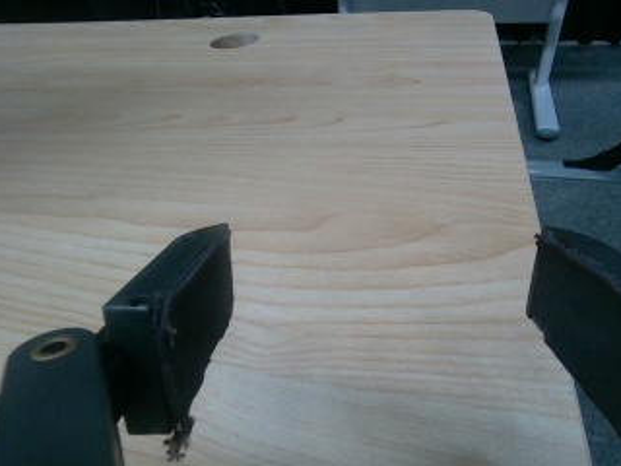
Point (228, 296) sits 9.8 cm from the camera.
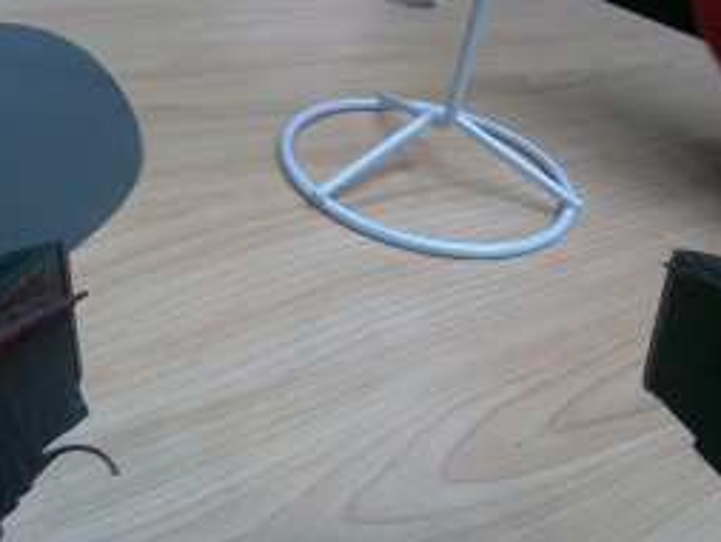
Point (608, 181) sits 32.1 cm from the camera.
